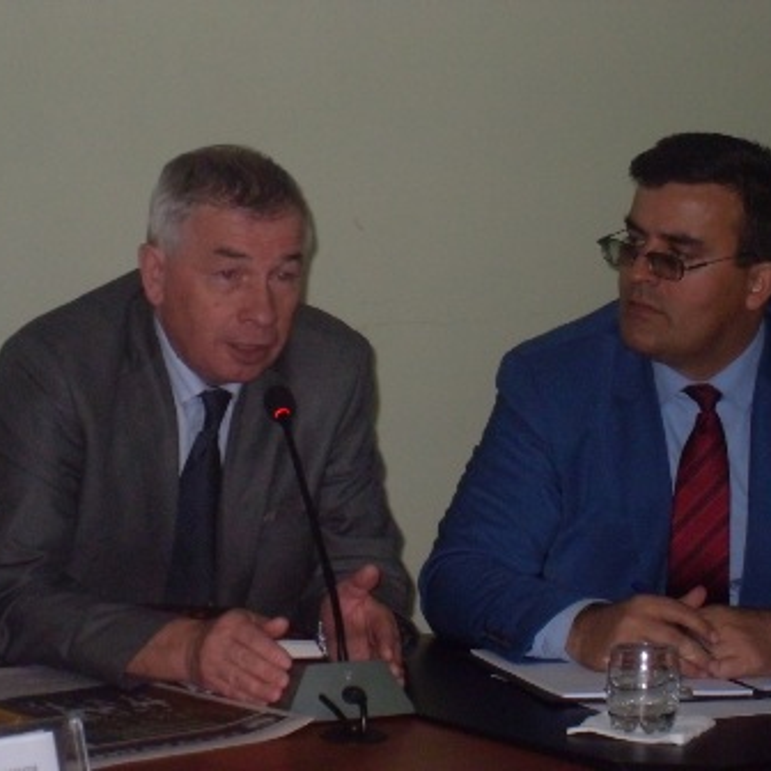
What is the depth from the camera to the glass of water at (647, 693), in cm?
311.4
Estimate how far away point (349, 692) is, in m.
3.152
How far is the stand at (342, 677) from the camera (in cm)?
321.6
